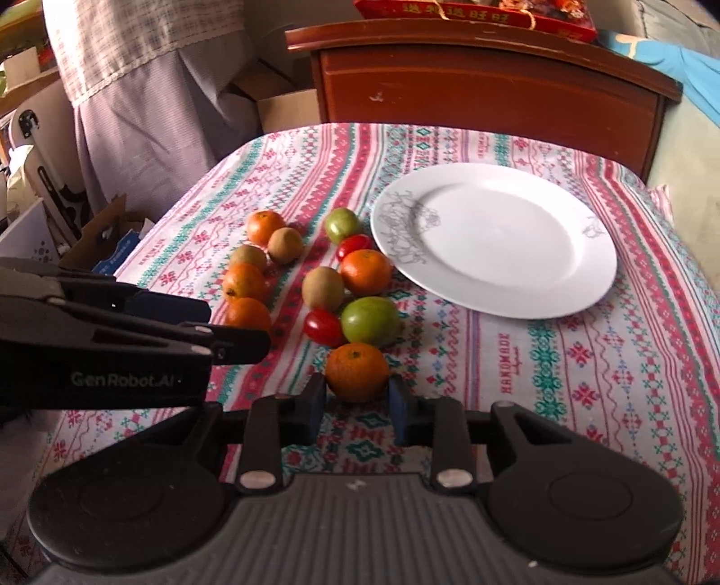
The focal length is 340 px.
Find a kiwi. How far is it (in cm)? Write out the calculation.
Location: (323, 289)
Edge pixels: (302, 289), (344, 289)
Span in pixels = 344 - 302 = 42 px
True span ≈ 2.6 cm
Depth = focal length * true span / span in pixels = 340 * 2.6 / 42 = 21.0 cm
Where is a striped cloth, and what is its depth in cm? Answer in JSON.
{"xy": [628, 370], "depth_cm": 15.6}
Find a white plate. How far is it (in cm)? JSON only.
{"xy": [498, 240], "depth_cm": 24.5}
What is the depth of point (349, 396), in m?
0.147
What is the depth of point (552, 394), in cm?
15.8
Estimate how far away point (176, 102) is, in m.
0.400
